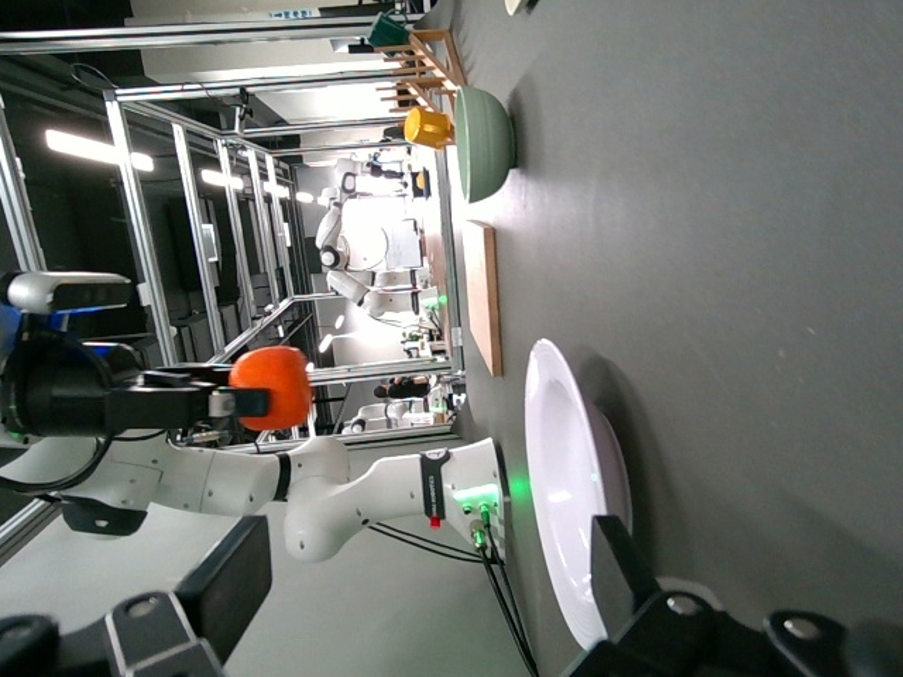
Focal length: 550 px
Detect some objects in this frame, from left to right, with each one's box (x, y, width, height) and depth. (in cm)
- dark green cup: [368, 11, 41, 36]; 113.7 cm
- wooden dish rack: [375, 30, 92, 83]; 111.5 cm
- yellow mug: [404, 107, 50, 43]; 103.6 cm
- green bowl: [454, 86, 61, 117]; 58.2 cm
- wooden board: [463, 221, 39, 156]; 90.3 cm
- white plate: [525, 340, 107, 309]; 45.0 cm

